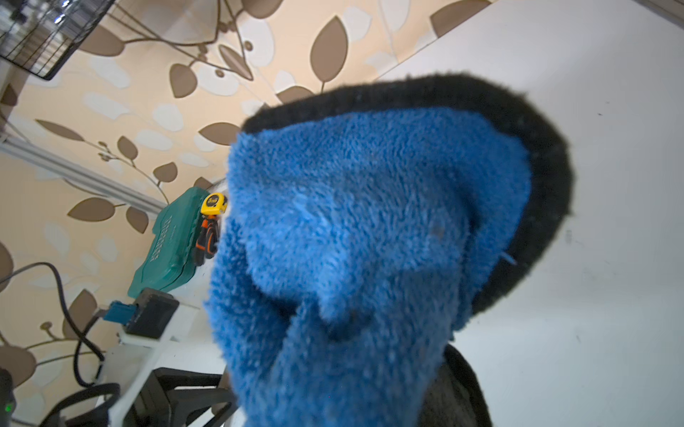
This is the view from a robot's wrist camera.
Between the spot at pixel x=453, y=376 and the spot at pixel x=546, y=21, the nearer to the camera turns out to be the spot at pixel x=453, y=376.
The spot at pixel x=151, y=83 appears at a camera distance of 50.8 cm.
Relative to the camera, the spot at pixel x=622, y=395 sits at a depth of 16.6 cm.
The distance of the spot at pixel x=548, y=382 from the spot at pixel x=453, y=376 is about 18.9 cm.
